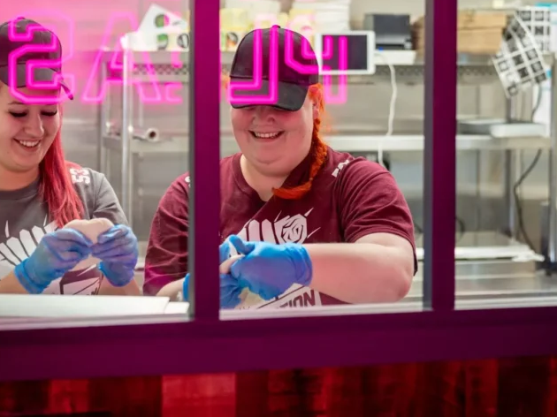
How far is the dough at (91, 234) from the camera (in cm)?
251.2
